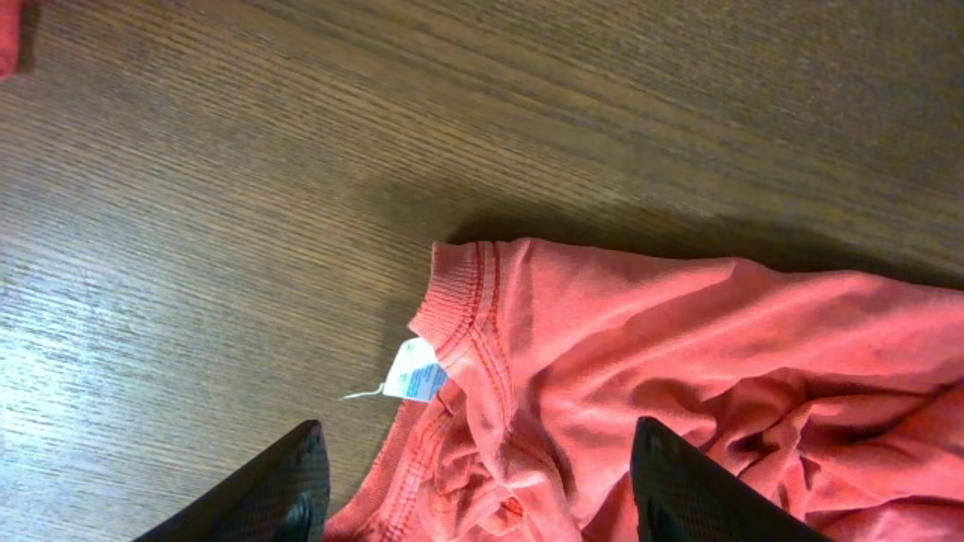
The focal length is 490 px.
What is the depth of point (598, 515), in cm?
20.6
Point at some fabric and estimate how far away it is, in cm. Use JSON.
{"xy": [794, 368], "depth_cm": 19.7}
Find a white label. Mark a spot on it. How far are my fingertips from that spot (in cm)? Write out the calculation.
Where the fingertips would meet: pixel (478, 445), depth ~ 9.5 cm
White label: pixel (416, 375), depth ~ 19.9 cm
Ahead = object depth - fingertip depth = 19.9 - 9.5 = 10.4 cm
Right of the fingertips ~ -2.6 cm
Down from the fingertips ~ 0.8 cm
Total distance = sqrt(ahead**2 + right**2 + down**2) = sqrt(10.4**2 + (-2.6)**2 + 0.8**2) = 10.7 cm
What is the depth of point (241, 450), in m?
0.20
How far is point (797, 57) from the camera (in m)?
0.18
